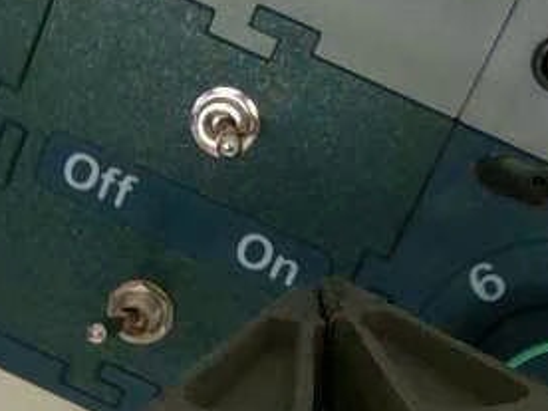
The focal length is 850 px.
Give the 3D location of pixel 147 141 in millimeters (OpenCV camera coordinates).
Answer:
(-31, -16, 207)

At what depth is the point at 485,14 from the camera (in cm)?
19.2

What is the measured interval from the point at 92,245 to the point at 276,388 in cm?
12.9

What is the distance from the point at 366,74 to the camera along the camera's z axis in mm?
198

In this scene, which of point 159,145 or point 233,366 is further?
point 159,145

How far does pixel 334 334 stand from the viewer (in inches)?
4.79

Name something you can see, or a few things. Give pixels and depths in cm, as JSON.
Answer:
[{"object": "top switch", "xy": [225, 122], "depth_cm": 20.4}]

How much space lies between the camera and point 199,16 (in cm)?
19.9

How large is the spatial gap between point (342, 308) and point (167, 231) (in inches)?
3.81

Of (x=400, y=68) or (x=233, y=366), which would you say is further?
(x=400, y=68)

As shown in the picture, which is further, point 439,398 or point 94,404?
point 94,404

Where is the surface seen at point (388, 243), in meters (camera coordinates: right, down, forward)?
(0.028, 0.009, 0.207)

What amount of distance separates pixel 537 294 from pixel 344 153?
0.058 meters

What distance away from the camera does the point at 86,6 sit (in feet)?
0.657

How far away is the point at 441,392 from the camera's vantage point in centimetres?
9.3

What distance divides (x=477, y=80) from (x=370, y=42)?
0.026 metres

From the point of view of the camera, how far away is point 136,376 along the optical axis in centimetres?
22.3

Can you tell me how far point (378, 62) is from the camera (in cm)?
19.7
